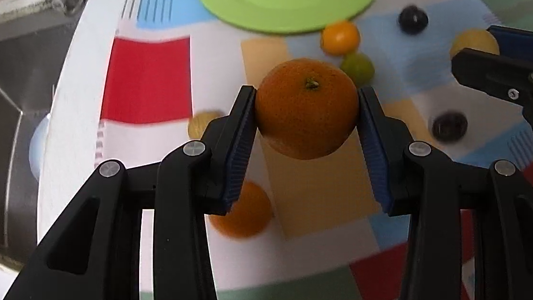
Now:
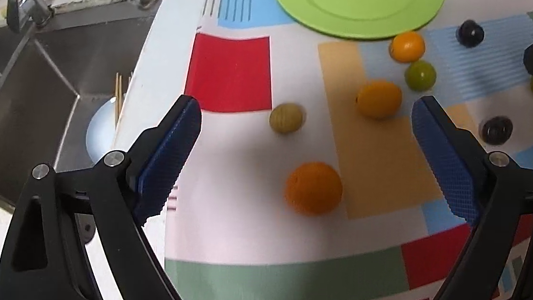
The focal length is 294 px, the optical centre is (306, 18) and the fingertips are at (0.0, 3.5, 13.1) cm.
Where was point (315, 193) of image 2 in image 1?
[238, 213]
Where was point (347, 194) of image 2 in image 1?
[280, 212]
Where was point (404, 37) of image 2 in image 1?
[336, 27]
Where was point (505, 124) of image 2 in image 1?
[458, 120]
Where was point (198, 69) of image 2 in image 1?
[115, 77]
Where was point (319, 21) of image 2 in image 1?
[242, 16]
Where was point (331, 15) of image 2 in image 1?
[255, 9]
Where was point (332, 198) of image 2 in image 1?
[259, 217]
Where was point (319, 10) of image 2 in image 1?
[242, 4]
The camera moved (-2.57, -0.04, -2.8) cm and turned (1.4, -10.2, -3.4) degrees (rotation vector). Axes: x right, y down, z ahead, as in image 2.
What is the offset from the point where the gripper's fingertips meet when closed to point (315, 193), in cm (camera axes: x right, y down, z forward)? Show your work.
In image 1: (238, 213)
Lens distortion: too large to triangulate
Depth by eye ≈ 16.2 cm
Right of the camera ≈ 0.5 cm
Down from the camera ≈ 11.0 cm
Offset = (right, down, depth) − fingertips = (0.5, 11.0, 16.2) − (0.0, 3.5, 13.1) = (0.5, 7.5, 3.1) cm
Would the fingertips close on that exact spot? no
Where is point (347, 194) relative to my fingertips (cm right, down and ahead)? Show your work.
In image 1: (280, 212)
Lens distortion: too large to triangulate
Depth by eye ≈ 18.7 cm
Right of the camera ≈ 3.0 cm
Down from the camera ≈ 12.9 cm
Offset = (right, down, depth) − fingertips = (3.0, 12.9, 18.7) − (0.0, 3.5, 13.1) = (3.0, 9.4, 5.6) cm
Would the fingertips close on that exact spot? no
